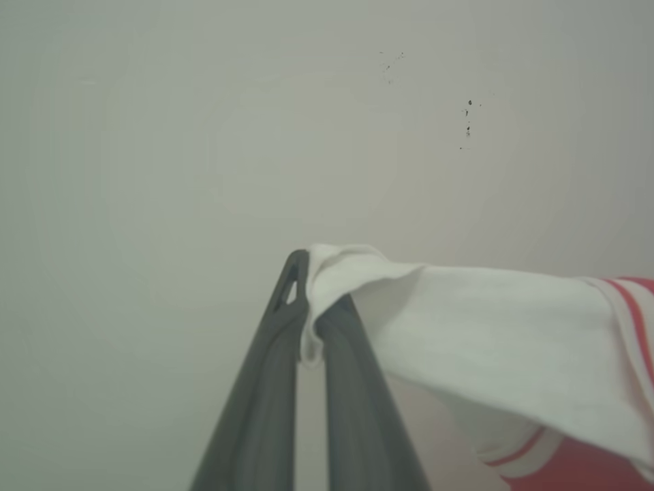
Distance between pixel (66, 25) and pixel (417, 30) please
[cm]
roughly 39.9 cm
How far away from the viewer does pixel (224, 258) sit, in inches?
Estimated at 14.0 in.
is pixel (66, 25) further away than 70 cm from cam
no
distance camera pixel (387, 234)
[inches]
The camera is 13.8 in from pixel (387, 234).
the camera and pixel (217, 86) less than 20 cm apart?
no
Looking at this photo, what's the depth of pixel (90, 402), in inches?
It's about 14.7 in away.
